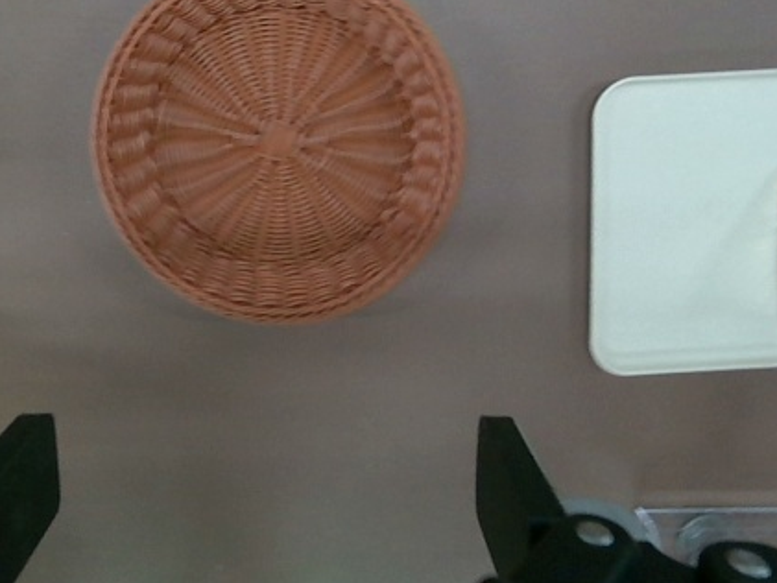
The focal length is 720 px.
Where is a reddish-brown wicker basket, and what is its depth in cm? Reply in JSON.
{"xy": [277, 141], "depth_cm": 60.6}
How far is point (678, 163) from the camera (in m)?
0.616
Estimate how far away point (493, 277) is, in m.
0.637
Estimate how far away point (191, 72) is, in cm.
59.8
